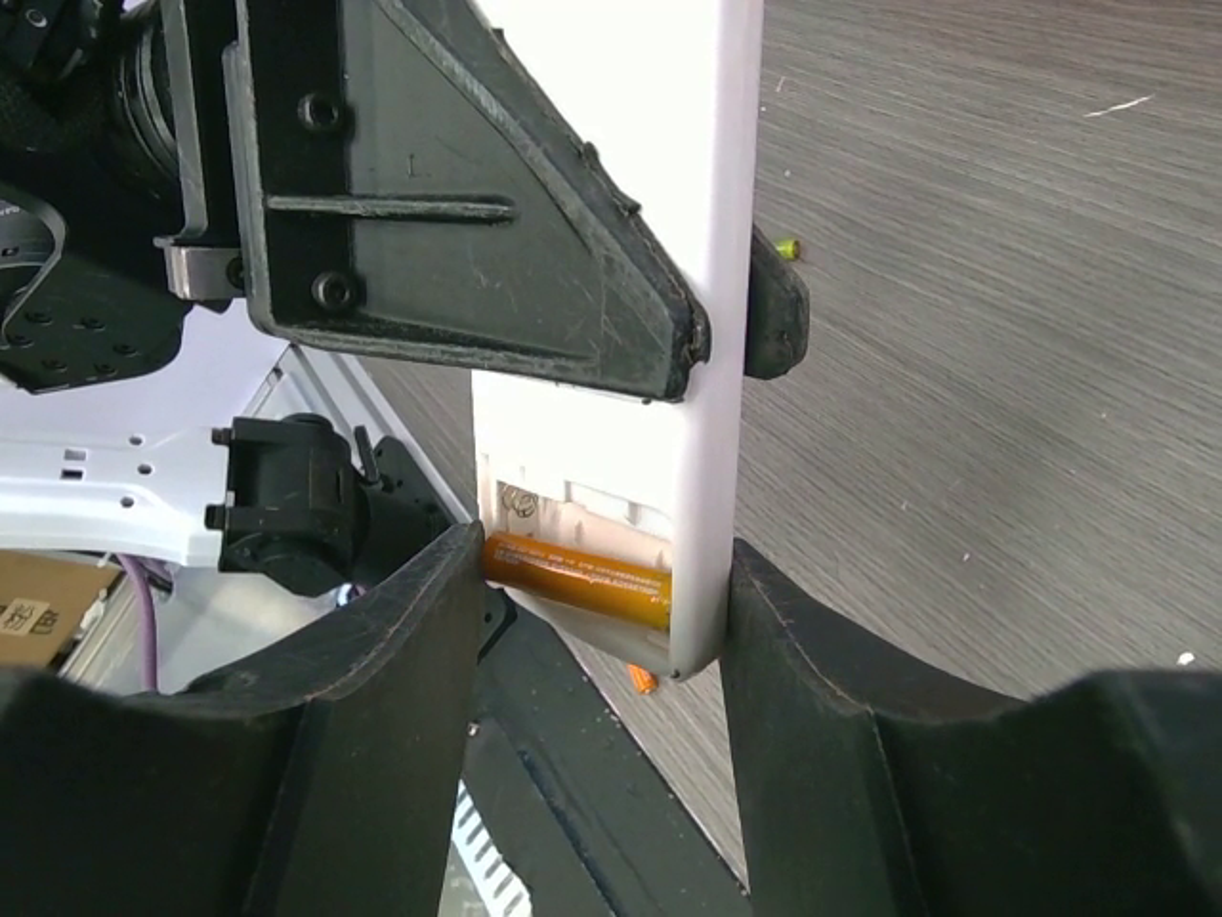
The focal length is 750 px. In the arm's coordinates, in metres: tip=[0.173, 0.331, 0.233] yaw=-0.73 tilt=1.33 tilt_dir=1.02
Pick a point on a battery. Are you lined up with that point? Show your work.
Battery: at (571, 568)
Going straight down, the gripper lands at: (600, 548)
Gap right in the picture ~ 0.009 m (measured in the arm's xy plane; from this camera angle, the point appears left of the landing spot)
Gap up in the picture ~ -0.010 m
Picture right, in the arm's axes = (cos(yaw), sin(yaw)) = (cos(-0.73), sin(-0.73)) = (0.745, -0.667)
Picture up, in the arm's axes = (-sin(yaw), cos(yaw)) = (0.667, 0.745)
Move = gap right * picture right + gap up * picture up = 0.009 * (0.745, -0.667) + (-0.010) * (0.667, 0.745) = (0.000, -0.013) m
Target = tip + move = (0.173, 0.331) + (0.000, -0.013) = (0.173, 0.318) m
Distance to move = sqrt(0.000**2 + (-0.013)**2) = 0.013 m
Lined up (within 0.02 m)? 0.013 < 0.02, so yes
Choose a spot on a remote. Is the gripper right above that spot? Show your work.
Remote: at (716, 172)
Going straight down, the gripper lands at: (600, 548)
Gap right in the picture ~ 0.053 m
Gap up in the picture ~ 0.030 m
Picture right, in the arm's axes = (cos(yaw), sin(yaw)) = (cos(-0.73), sin(-0.73)) = (0.745, -0.667)
Picture up, in the arm's axes = (-sin(yaw), cos(yaw)) = (0.667, 0.745)
Move = gap right * picture right + gap up * picture up = 0.053 * (0.745, -0.667) + 0.030 * (0.667, 0.745) = (0.059, -0.013) m
Target = tip + move = (0.173, 0.331) + (0.059, -0.013) = (0.232, 0.318) m
Distance to move = sqrt(0.059**2 + (-0.013)**2) = 0.060 m
Lined up (within 0.02 m)? 0.060 >= 0.02, so no
